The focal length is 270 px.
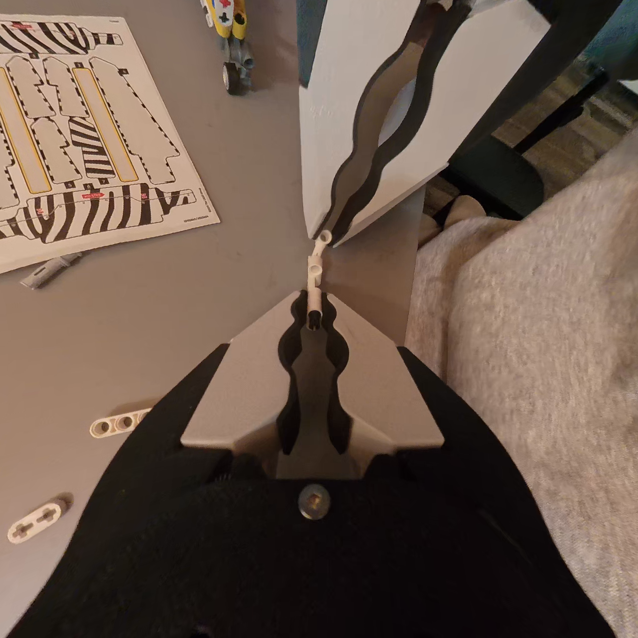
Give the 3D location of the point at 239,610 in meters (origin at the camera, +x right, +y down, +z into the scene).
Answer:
(-0.011, 0.042, 0.038)

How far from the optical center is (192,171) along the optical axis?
15.2 cm

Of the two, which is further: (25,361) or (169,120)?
(169,120)

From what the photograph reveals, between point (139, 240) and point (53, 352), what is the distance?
2.45 inches

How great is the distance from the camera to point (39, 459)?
4.15 inches

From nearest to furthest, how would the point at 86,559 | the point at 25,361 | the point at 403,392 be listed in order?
1. the point at 86,559
2. the point at 403,392
3. the point at 25,361

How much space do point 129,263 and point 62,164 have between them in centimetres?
5.7

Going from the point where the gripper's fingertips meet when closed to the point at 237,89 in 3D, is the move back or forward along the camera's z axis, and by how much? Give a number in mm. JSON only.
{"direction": "forward", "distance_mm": 19}

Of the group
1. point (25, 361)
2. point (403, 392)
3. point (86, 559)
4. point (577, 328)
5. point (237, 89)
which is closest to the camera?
point (86, 559)

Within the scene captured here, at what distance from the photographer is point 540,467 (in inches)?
4.67

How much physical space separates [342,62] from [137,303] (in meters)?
0.13

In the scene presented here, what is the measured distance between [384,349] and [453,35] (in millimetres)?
97

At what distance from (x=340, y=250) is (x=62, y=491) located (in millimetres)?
173

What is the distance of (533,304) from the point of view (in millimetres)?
152

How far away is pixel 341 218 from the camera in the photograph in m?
0.13

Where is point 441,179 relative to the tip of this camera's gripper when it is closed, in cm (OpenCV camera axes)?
(16.0, -16.7, 19.6)

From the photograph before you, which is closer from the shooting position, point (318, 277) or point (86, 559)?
point (86, 559)

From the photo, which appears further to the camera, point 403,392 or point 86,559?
point 403,392

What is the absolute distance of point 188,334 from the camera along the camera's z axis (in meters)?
0.13

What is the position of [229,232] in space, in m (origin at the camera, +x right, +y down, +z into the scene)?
(-0.051, -0.049, 0.152)

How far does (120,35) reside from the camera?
15.9 centimetres

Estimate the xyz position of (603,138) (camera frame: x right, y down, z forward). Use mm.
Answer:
(1990, -1261, 1870)

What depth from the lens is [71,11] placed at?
154mm

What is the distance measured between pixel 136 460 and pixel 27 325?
0.10 m

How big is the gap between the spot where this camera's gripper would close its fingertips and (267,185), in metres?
0.08

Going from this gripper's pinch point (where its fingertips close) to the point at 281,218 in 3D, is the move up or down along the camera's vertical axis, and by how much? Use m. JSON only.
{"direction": "up", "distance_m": 0.047}

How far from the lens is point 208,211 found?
0.15 m
